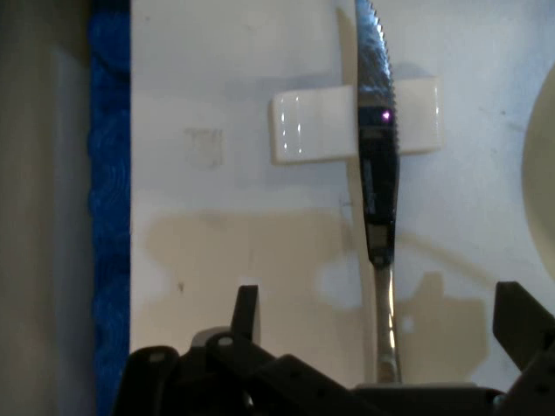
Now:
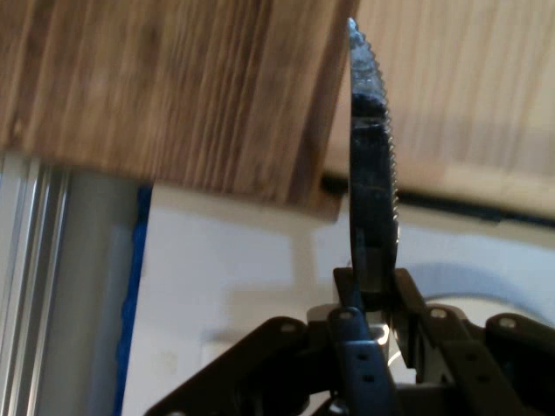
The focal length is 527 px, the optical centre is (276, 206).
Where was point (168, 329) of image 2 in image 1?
[191, 93]
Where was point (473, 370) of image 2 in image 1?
on the gripper
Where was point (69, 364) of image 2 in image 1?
[20, 239]
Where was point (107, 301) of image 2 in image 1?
[60, 151]
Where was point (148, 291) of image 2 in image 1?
[144, 29]
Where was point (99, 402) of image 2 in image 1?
[70, 283]
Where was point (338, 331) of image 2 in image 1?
on the gripper
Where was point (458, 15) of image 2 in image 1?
out of view
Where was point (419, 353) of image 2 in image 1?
on the gripper
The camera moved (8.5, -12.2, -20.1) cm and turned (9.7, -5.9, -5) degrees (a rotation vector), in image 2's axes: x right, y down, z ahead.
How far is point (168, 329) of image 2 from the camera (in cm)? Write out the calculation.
Match in image 1: (191, 93)
Lens distortion: small
Corrected for the turn = (191, 93) rotated by (-9.7, 5.9, 5) degrees = (253, 180)
Disparity in y = 180 - 329 = -149 px
Pixels from centre = 180 - 206 = -26 px
Depth = (focal length * move down - pixels from centre * move ahead) / disparity = (527 * (-12.2) - (-26) * (-20.1)) / (-149) = (-6429.4 - 522.6) / (-149) = -6952 / (-149) = 46.7 cm
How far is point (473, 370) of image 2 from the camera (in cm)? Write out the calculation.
Match in image 1: it moves with the camera, so can't triangulate
Depth by eye: about 10.4 cm
